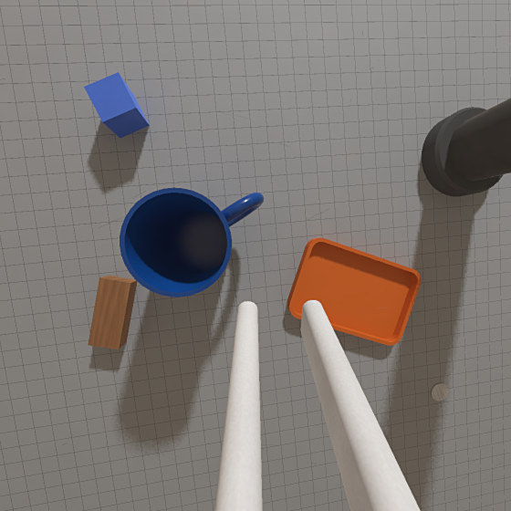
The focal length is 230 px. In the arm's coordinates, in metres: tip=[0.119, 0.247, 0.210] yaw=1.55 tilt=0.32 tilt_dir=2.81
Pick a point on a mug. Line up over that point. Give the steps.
Mug: at (180, 239)
Going straight down, the gripper lands at: (252, 273)
Offset right in the picture ≈ -0.074 m
Offset up in the picture ≈ 0.038 m
Picture right, in the arm's axes = (cos(yaw), sin(yaw)) = (cos(1.55), sin(1.55)) = (0.021, 1.000)
Picture up, in the arm's axes = (-sin(yaw), cos(yaw)) = (-1.000, 0.021)
Move = offset right * picture right + offset up * picture up = -0.074 * (0.021, 1.000) + 0.038 * (-1.000, 0.021) = (-0.040, -0.073) m
New position = tip + move = (0.119, 0.247) + (-0.040, -0.073) = (0.079, 0.174) m
Length of the move = sqrt((-0.040)^2 + (-0.073)^2) = 0.083 m
Lined up already (within 0.02 m)? 0.083 >= 0.02, so no
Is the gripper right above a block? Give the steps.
Block: at (112, 312)
Going straight down, the gripper lands at: (252, 273)
Offset right in the picture ≈ -0.136 m
Offset up in the picture ≈ -0.030 m
Picture right, in the arm's axes = (cos(yaw), sin(yaw)) = (cos(1.55), sin(1.55)) = (0.021, 1.000)
Picture up, in the arm's axes = (-sin(yaw), cos(yaw)) = (-1.000, 0.021)
Move = offset right * picture right + offset up * picture up = -0.136 * (0.021, 1.000) + (-0.030) * (-1.000, 0.021) = (0.027, -0.137) m
New position = tip + move = (0.119, 0.247) + (0.027, -0.137) = (0.146, 0.110) m
Length of the move = sqrt(0.027^2 + (-0.137)^2) = 0.140 m
Lined up (within 0.02 m)? 0.140 >= 0.02, so no
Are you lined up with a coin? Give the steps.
Coin: at (439, 391)
Going straight down, the gripper lands at: (252, 273)
Offset right in the picture ≈ 0.222 m
Offset up in the picture ≈ -0.152 m
Picture right, in the arm's axes = (cos(yaw), sin(yaw)) = (cos(1.55), sin(1.55)) = (0.021, 1.000)
Picture up, in the arm's axes = (-sin(yaw), cos(yaw)) = (-1.000, 0.021)
Move = offset right * picture right + offset up * picture up = 0.222 * (0.021, 1.000) + (-0.152) * (-1.000, 0.021) = (0.157, 0.219) m
New position = tip + move = (0.119, 0.247) + (0.157, 0.219) = (0.276, 0.466) m
Length of the move = sqrt(0.157^2 + 0.219^2) = 0.269 m
Lined up (within 0.02 m)? 0.269 >= 0.02, so no
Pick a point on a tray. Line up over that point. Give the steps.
Tray: at (355, 290)
Going straight down, the gripper lands at: (252, 273)
Offset right in the picture ≈ 0.115 m
Offset up in the picture ≈ -0.024 m
Picture right, in the arm's axes = (cos(yaw), sin(yaw)) = (cos(1.55), sin(1.55)) = (0.021, 1.000)
Picture up, in the arm's axes = (-sin(yaw), cos(yaw)) = (-1.000, 0.021)
Move = offset right * picture right + offset up * picture up = 0.115 * (0.021, 1.000) + (-0.024) * (-1.000, 0.021) = (0.026, 0.114) m
New position = tip + move = (0.119, 0.247) + (0.026, 0.114) = (0.145, 0.361) m
Length of the move = sqrt(0.026^2 + 0.114^2) = 0.117 m
Lined up already (within 0.02 m)? 0.117 >= 0.02, so no
